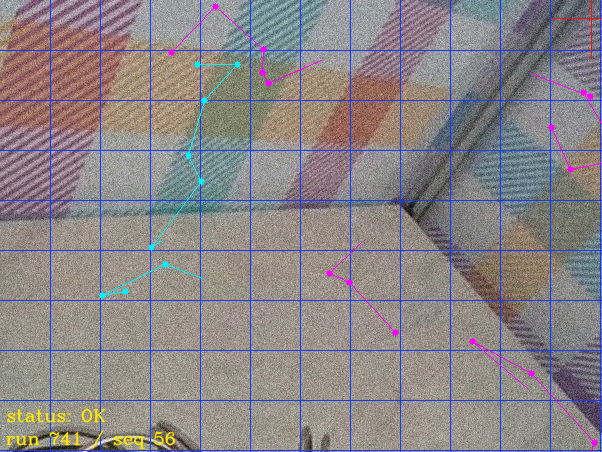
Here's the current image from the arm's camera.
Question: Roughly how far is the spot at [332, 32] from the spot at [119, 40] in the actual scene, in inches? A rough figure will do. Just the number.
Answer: 8

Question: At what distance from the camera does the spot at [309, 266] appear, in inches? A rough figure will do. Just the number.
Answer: 28

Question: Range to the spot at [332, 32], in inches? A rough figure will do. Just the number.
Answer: 26

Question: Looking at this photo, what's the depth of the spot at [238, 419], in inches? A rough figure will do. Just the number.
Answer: 20

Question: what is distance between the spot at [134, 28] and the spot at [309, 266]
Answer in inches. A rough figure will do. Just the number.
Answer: 12

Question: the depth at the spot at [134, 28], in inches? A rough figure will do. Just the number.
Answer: 21

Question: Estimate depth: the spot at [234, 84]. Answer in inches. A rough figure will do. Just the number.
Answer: 25

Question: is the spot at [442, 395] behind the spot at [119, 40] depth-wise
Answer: Yes

